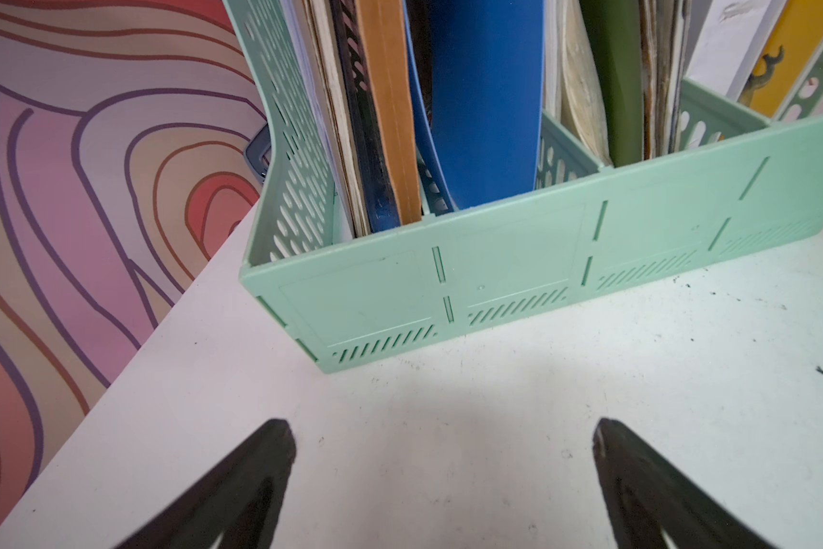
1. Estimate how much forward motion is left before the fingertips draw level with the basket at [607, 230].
Moving straight along its axis, the tool tip reaches the level of the basket after 0.087 metres.
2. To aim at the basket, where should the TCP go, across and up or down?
Getting the TCP in line with the basket takes 0.084 metres to the right and 0.026 metres up.
